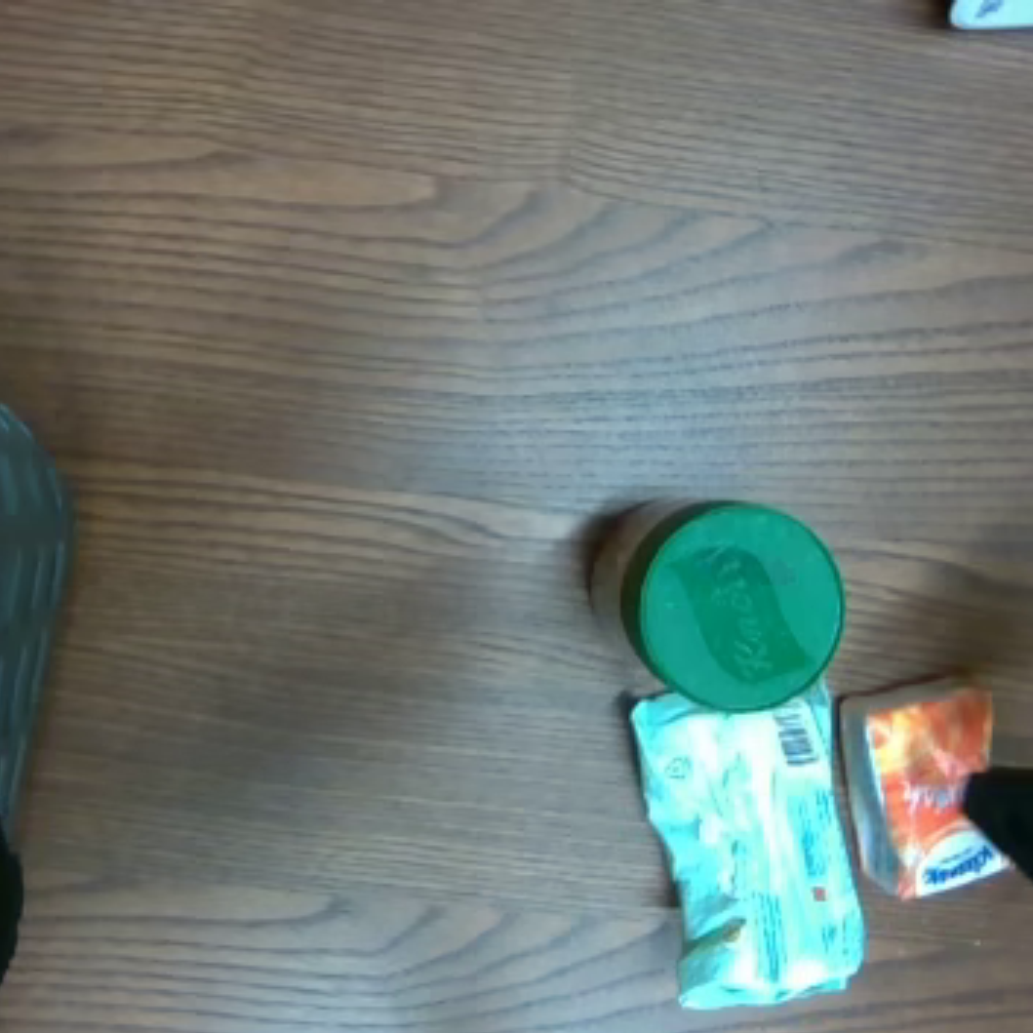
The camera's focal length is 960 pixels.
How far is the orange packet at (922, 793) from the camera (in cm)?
35.9
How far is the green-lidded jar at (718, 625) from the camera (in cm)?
29.5
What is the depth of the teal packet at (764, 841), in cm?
35.7
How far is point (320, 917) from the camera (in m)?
0.377
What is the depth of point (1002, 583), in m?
0.385
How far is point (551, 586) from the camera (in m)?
0.376
